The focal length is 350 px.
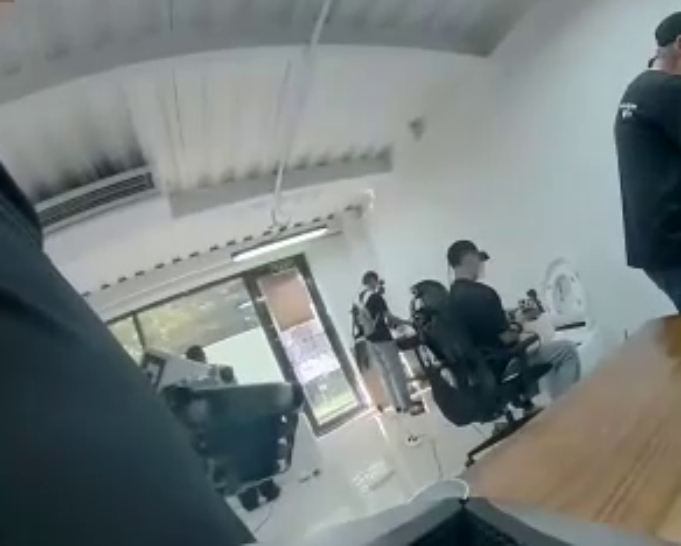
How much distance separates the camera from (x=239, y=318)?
5056 mm

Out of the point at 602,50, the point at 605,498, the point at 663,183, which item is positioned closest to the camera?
the point at 605,498

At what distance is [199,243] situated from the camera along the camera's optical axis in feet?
15.130

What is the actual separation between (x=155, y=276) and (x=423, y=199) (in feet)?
11.444

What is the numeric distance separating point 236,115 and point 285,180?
1.054 m

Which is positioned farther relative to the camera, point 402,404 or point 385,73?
point 402,404

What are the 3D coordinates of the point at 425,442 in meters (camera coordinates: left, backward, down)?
(-0.653, -2.678, 1.420)

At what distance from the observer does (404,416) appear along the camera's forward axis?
12.258ft

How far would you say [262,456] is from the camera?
0.313m

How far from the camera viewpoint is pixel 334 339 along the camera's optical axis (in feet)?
17.038

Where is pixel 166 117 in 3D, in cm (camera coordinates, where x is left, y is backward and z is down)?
(125.2, -247.3, -107.7)

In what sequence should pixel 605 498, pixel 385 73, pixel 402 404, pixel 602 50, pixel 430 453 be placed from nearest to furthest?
pixel 605 498 → pixel 602 50 → pixel 430 453 → pixel 385 73 → pixel 402 404

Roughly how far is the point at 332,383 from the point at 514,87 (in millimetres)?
4292

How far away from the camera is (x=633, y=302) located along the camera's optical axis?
173.8cm

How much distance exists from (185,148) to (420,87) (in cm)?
205.7

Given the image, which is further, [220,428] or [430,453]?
[430,453]

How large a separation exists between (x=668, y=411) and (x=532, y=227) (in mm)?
2419

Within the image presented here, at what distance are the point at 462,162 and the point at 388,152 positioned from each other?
1264 mm

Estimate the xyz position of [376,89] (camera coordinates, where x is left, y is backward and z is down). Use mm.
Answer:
(-239, -2969, -1588)

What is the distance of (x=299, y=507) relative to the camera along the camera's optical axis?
100.09 inches

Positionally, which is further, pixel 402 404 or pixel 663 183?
pixel 402 404

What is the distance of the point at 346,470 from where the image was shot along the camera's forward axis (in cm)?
290.0

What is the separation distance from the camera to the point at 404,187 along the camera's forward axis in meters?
4.011
